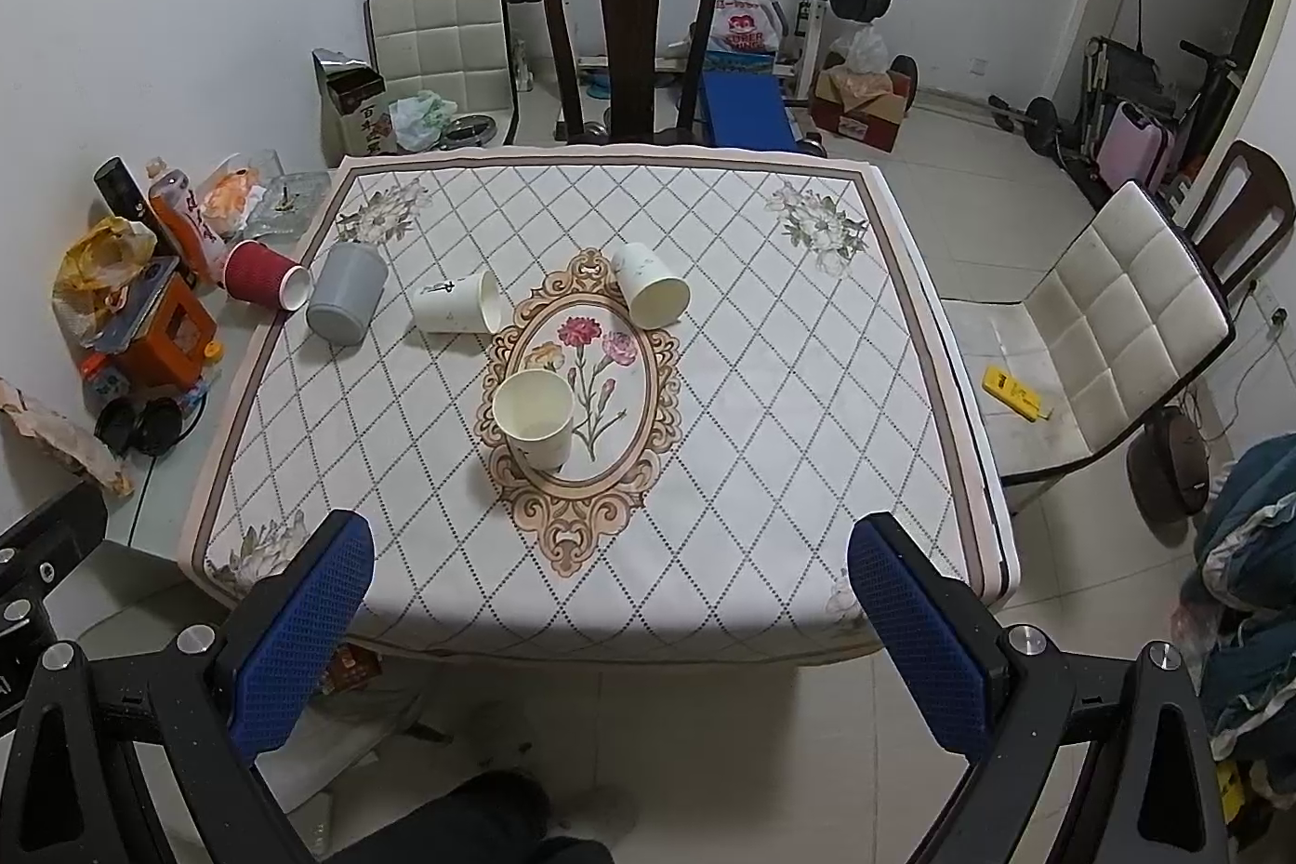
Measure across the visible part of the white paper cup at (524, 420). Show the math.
True size ~ 7.1 cm
Endpoints: (494, 420), (572, 420)
Size in the image = 572 - 494 = 78 px
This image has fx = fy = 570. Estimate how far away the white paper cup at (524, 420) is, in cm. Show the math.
Distance = focal length * true size / size in the image = 570 * 7.1 / 78 = 51.9 cm
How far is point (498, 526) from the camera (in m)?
0.525
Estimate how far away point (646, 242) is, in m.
0.748
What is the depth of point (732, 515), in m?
0.528
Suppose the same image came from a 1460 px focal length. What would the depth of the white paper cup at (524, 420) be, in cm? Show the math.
Distance = focal length * true size / size in the image = 1460 * 7.1 / 78 = 132.9 cm
